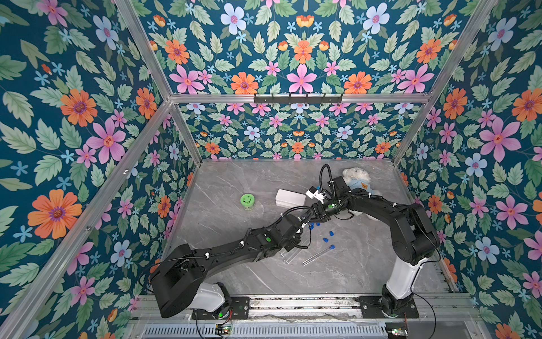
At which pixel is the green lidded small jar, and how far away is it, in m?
(247, 200), 0.993 m
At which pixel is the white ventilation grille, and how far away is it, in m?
(311, 330), 0.714 m
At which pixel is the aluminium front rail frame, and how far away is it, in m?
(471, 310), 0.759 m
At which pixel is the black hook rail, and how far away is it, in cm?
(289, 99), 93.8 cm
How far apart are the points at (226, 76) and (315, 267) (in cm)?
88.7
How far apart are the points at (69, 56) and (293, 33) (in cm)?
67.6
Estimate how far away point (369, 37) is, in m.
0.774
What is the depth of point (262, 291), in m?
0.793
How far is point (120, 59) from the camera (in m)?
0.700
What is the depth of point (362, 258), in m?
0.869
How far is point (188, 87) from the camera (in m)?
0.923
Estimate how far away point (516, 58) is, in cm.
61.3
